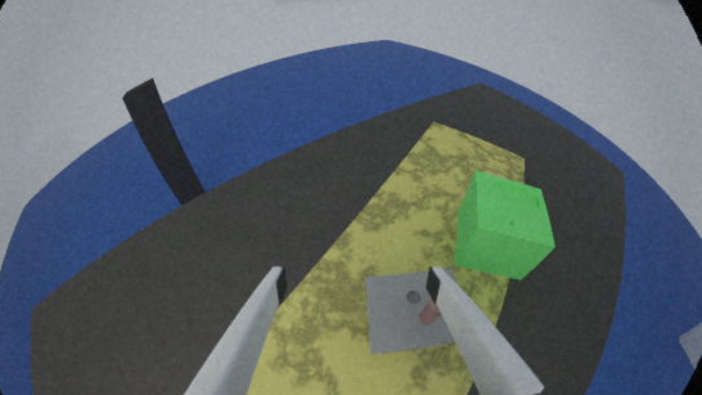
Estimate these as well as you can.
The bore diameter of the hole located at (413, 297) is 1.4 cm.
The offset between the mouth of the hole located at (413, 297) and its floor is 0.6 cm.
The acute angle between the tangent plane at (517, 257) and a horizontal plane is 90 deg.
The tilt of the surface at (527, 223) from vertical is 90 deg.
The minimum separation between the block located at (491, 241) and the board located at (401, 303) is 1.1 cm.
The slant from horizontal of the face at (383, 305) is 0 deg.
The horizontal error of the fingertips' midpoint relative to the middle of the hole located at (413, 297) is 5.6 cm.
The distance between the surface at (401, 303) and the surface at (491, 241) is 10.4 cm.
